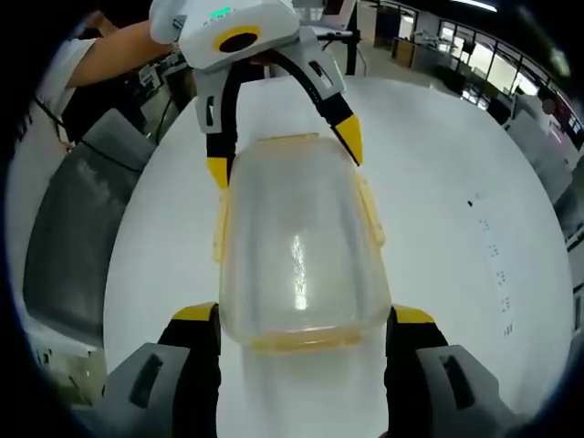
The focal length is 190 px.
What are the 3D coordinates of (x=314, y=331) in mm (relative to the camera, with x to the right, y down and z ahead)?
(8, 63, 99)

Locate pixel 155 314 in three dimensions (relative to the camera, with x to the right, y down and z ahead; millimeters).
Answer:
(-173, 111, 165)

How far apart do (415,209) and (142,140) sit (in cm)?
53.9

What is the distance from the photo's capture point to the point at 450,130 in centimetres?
31.5

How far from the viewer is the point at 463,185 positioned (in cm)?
23.1

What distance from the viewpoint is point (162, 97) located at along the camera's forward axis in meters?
1.45

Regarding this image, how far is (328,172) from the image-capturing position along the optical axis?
15.2 cm

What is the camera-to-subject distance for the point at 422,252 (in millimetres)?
186

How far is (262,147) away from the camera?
16.9 cm

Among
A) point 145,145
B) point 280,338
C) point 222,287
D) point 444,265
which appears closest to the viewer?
point 280,338

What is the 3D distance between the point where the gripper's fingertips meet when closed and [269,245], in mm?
51

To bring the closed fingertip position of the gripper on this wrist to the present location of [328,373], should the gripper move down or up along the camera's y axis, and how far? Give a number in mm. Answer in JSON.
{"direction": "down", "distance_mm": 83}

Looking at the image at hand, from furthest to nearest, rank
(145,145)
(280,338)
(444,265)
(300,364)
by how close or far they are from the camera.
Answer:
(145,145) → (444,265) → (300,364) → (280,338)

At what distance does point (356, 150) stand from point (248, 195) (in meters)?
0.10

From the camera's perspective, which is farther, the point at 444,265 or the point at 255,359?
the point at 444,265

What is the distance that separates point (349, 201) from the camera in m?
0.14

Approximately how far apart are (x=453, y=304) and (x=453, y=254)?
0.205ft

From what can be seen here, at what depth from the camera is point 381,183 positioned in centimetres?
23.6

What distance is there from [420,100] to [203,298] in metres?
0.65

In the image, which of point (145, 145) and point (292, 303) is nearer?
point (292, 303)

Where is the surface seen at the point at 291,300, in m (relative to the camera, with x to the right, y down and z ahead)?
(-0.005, 0.047, 0.109)

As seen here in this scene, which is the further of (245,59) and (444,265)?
(444,265)

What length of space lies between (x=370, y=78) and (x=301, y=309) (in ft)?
2.14

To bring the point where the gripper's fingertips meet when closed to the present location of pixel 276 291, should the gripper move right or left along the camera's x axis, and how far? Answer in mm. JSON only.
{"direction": "left", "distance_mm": 26}

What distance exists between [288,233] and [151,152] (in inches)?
16.69

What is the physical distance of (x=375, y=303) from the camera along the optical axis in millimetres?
103

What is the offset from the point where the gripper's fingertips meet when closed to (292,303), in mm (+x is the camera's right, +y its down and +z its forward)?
(-16, -7, -19)
